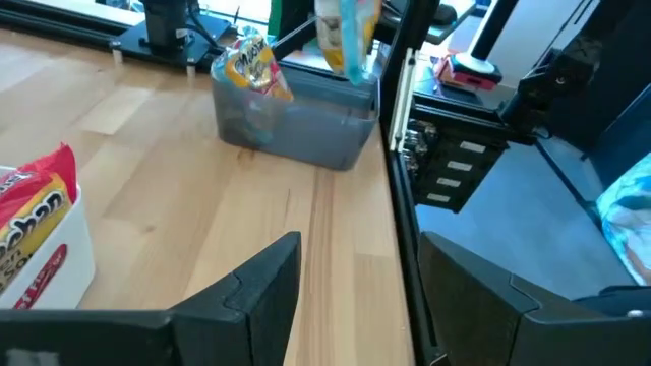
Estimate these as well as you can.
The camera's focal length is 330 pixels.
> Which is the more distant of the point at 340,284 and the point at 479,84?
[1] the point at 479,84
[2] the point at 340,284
[1]
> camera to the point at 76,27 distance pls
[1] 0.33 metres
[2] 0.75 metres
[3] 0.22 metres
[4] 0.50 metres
[4]
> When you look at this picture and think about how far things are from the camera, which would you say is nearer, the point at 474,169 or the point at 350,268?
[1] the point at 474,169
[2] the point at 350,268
[2]
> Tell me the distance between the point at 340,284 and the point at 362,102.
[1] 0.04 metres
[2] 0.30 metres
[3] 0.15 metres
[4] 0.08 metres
[2]
